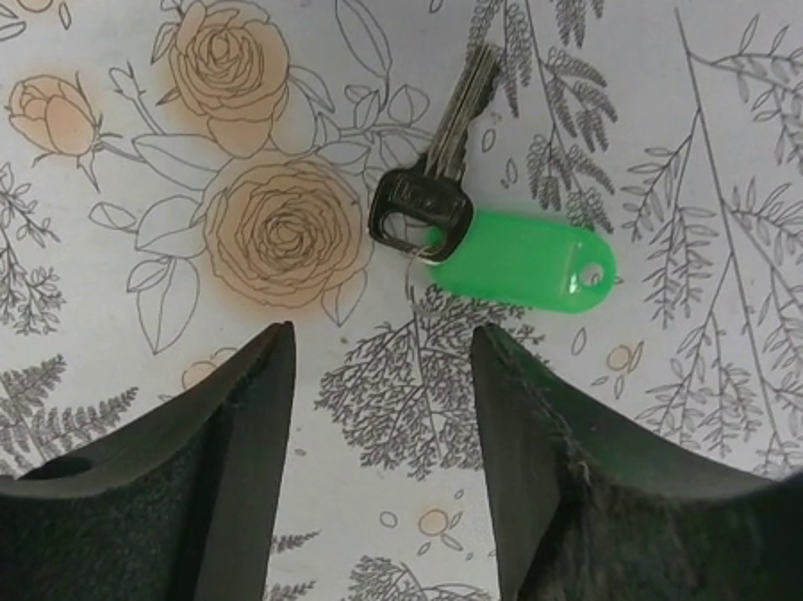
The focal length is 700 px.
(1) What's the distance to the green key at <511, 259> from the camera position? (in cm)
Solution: I'd estimate 17.4 centimeters.
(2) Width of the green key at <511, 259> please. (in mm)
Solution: Roughly 22 millimeters.
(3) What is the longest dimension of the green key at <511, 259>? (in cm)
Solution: It measures roughly 4.2 centimeters.
